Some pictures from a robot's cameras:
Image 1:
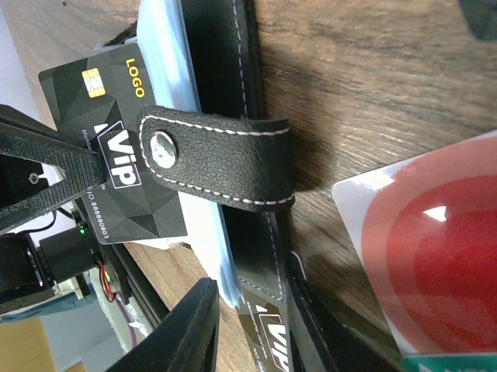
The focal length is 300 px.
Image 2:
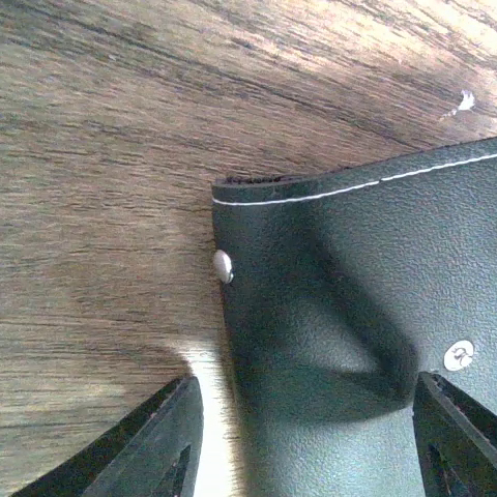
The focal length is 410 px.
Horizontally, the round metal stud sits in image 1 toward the left.
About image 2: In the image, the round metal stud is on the right.
